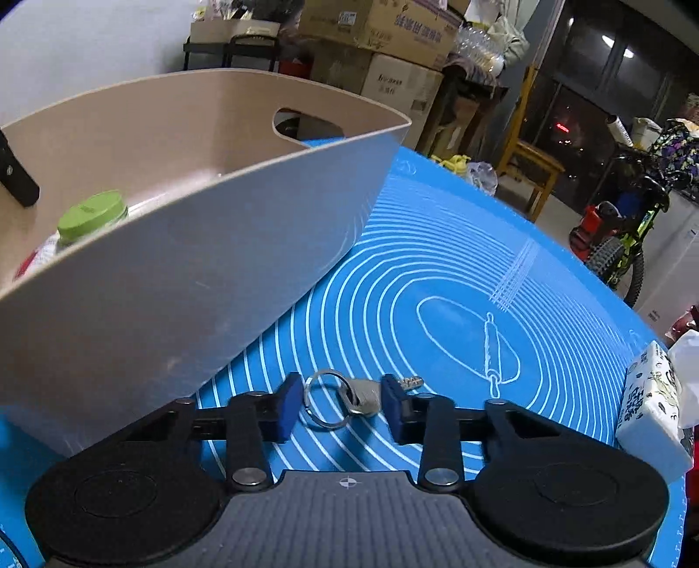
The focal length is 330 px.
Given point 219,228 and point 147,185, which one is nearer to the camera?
point 219,228

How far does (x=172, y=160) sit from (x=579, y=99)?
320.7 cm

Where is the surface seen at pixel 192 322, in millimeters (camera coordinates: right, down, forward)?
(-56, 5, 107)

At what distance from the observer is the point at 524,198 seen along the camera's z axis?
2118 millimetres

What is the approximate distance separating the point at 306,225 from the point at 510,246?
0.329 m

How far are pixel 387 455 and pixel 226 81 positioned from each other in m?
0.335

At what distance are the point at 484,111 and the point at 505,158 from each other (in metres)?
0.311

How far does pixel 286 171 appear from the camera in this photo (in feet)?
0.333

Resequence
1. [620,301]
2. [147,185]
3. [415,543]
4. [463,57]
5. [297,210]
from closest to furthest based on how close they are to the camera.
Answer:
1. [415,543]
2. [297,210]
3. [147,185]
4. [620,301]
5. [463,57]

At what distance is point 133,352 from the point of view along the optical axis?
8.3 cm

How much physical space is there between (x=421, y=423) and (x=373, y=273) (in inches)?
7.13

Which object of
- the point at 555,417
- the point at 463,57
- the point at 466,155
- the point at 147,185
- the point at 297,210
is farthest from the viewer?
the point at 466,155

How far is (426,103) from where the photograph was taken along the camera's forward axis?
3.261 ft

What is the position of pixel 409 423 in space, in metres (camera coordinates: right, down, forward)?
(0.018, 0.034, 0.093)

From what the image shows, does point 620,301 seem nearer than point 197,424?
No

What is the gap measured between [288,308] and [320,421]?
7.1 centimetres

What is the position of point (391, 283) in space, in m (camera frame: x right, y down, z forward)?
(0.034, -0.020, 0.260)

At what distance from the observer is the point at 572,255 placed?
43.6 centimetres

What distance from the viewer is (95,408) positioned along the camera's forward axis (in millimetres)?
76

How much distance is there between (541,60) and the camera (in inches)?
56.54

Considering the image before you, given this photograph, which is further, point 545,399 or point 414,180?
point 414,180

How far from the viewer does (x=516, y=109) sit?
1.451 m

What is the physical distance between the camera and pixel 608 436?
0.653ft
